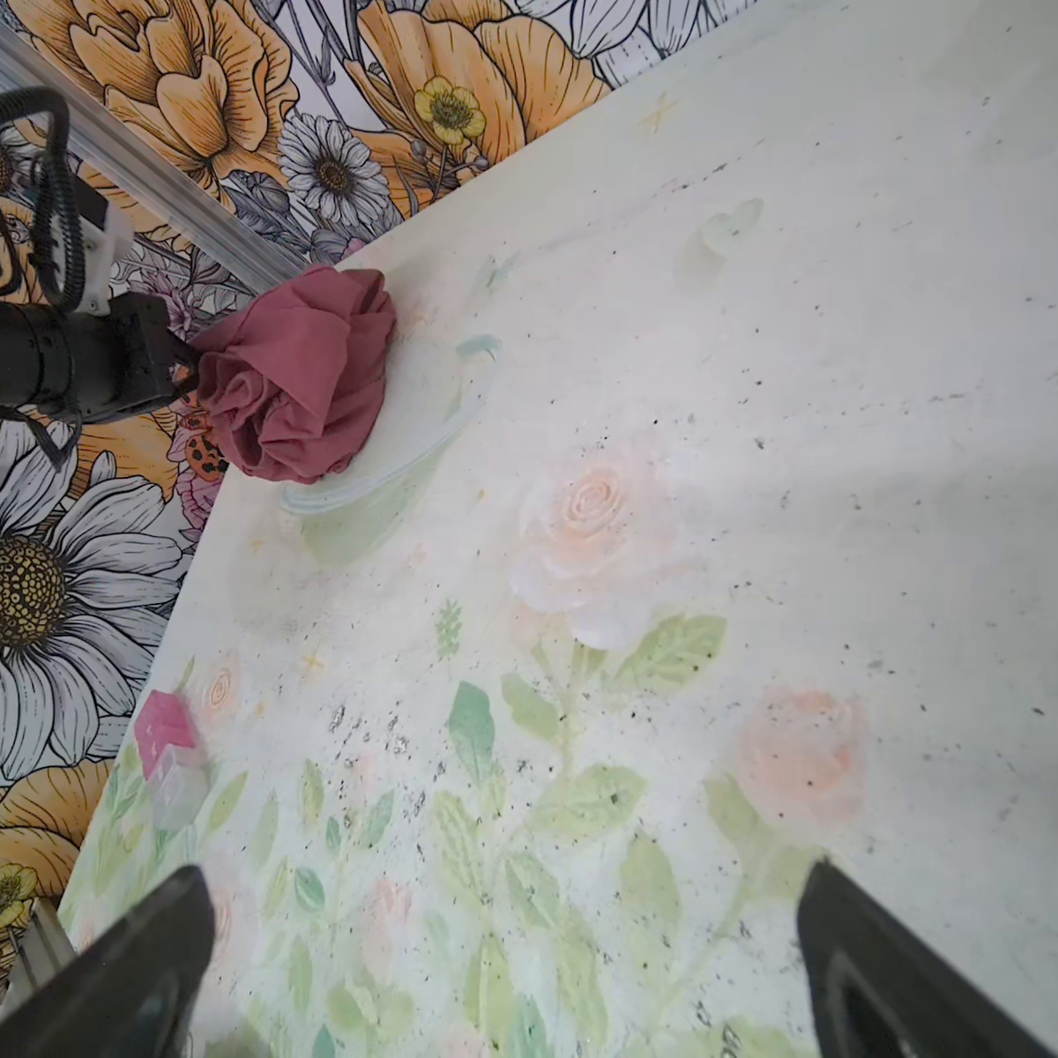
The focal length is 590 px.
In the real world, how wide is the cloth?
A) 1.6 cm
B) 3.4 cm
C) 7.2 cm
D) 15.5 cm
D)
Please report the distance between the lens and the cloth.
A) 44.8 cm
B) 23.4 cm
A)
